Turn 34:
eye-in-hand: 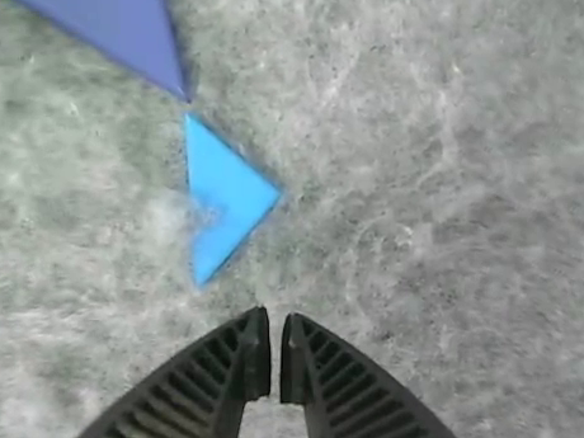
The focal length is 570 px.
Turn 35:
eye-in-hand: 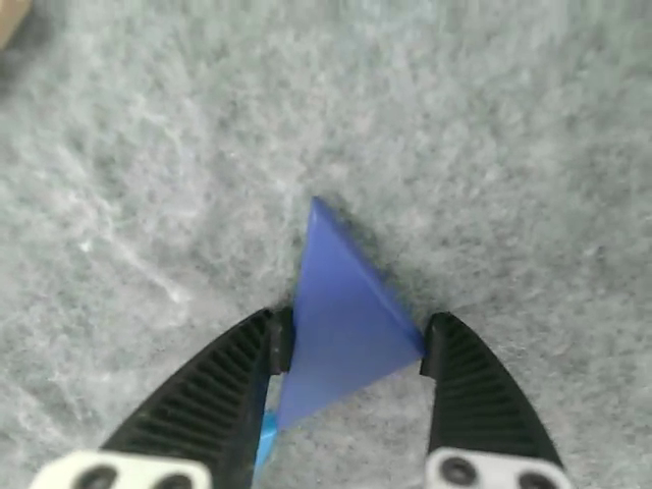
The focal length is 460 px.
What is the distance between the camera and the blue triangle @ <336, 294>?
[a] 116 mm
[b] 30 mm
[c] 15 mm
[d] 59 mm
[a]
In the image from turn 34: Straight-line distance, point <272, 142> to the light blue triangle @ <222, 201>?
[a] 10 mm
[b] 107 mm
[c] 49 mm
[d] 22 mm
[d]
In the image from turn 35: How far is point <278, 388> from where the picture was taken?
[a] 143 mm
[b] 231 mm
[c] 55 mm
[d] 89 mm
[a]
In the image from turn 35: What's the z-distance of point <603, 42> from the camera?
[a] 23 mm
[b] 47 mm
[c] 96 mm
[c]
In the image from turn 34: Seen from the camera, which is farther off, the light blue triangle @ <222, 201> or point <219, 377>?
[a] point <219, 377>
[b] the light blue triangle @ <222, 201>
[b]
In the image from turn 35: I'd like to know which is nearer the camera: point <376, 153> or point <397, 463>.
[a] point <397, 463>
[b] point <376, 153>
[b]
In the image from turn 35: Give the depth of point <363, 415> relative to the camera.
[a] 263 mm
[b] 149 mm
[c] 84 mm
[b]
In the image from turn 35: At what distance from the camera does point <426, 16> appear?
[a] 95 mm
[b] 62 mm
[a]
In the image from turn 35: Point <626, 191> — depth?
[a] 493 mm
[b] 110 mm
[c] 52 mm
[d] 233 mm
[b]
